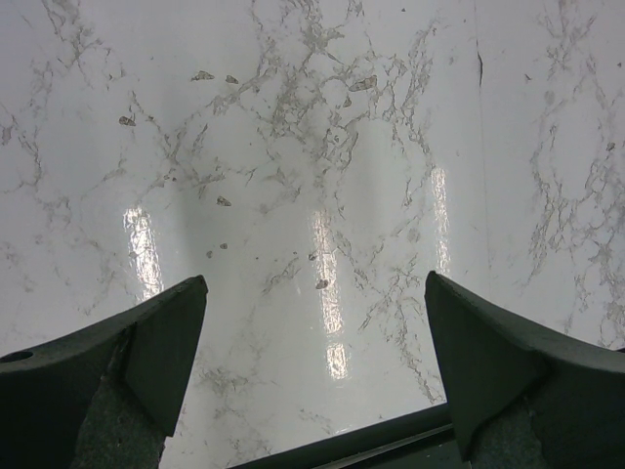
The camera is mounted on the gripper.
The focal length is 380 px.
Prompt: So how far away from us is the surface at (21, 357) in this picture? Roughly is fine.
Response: about 3 inches

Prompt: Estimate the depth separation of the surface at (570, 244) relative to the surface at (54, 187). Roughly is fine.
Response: about 5 inches

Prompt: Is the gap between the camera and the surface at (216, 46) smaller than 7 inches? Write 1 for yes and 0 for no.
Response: 0

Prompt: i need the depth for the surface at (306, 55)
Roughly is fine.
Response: about 12 inches

